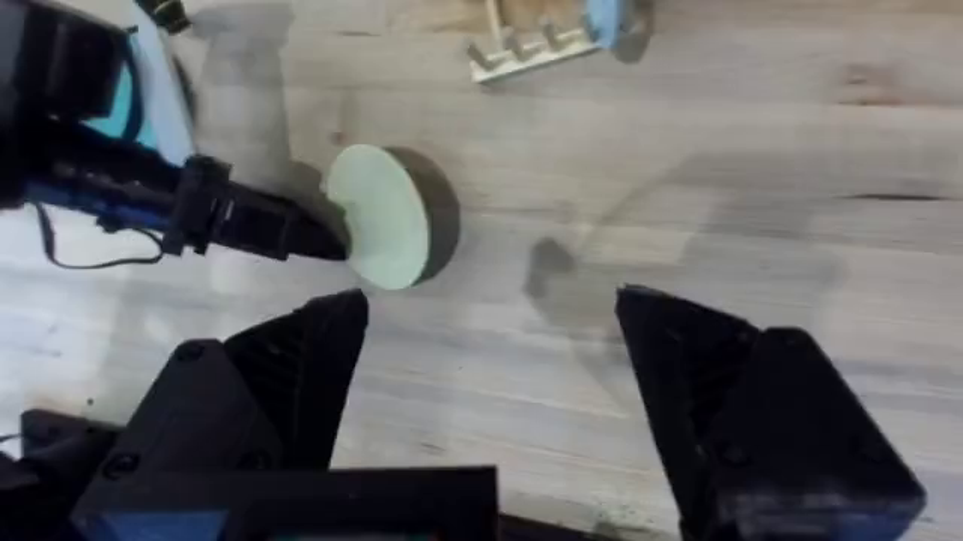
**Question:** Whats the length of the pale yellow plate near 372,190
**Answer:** I'd guess 11.9 centimeters.

